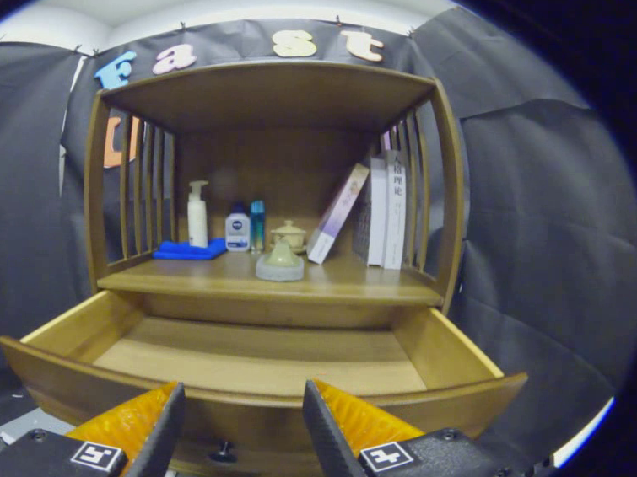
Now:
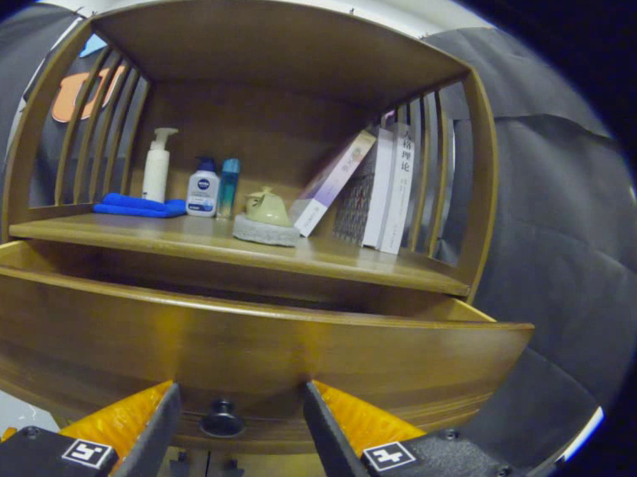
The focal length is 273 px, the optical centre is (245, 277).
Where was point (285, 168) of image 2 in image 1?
[304, 197]
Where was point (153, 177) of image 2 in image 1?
[195, 225]
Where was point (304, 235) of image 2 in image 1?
[318, 264]
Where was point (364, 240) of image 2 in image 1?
[370, 261]
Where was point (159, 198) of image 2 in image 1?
[203, 242]
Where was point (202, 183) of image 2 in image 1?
[236, 224]
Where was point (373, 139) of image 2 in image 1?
[367, 171]
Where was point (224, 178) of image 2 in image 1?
[253, 218]
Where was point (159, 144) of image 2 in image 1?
[195, 196]
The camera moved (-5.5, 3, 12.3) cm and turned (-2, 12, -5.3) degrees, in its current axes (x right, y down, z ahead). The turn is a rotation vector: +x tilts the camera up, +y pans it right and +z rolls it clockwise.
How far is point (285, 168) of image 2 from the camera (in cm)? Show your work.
Match in image 1: (304, 197)
Lens distortion: too large to triangulate
Estimated depth: about 53.1 cm
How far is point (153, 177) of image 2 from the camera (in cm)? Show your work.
Match in image 1: (195, 225)
Lens distortion: too large to triangulate
Estimated depth: about 45.6 cm
